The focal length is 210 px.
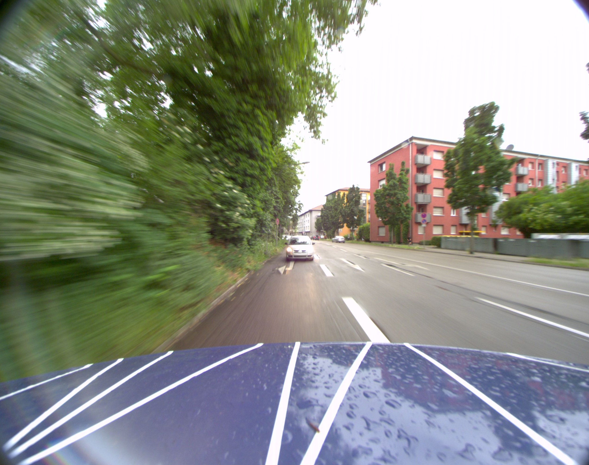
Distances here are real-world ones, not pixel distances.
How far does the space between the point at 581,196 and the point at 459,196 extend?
41.8 feet

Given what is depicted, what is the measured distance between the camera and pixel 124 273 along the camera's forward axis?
3.12 metres

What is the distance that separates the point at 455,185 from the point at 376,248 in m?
12.5

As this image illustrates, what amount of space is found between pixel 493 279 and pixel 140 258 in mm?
10989

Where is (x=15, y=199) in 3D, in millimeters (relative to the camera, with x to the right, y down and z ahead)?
(-2138, -253, 1673)

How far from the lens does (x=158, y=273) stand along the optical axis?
12.3 feet

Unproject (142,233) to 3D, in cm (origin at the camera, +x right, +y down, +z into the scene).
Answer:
(-231, 2, 327)

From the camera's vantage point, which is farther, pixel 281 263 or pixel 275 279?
pixel 281 263

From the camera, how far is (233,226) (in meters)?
8.41

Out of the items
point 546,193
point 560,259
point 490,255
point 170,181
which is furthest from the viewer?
point 546,193

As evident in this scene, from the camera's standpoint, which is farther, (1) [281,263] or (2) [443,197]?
(2) [443,197]

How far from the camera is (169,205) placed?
5.26 meters

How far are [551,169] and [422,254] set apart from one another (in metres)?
38.1

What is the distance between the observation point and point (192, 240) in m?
5.00

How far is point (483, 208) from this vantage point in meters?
16.3

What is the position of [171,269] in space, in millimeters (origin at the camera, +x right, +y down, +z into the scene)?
(-2178, 661, 3817)

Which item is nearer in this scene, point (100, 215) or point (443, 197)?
point (100, 215)

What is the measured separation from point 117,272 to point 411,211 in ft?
99.3

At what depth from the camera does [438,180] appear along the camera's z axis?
3071 centimetres

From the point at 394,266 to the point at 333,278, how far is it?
4.78m

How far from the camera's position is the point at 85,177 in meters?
2.30

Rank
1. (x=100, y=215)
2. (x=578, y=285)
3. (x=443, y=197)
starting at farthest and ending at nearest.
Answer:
(x=443, y=197) → (x=578, y=285) → (x=100, y=215)

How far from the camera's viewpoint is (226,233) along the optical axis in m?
9.23
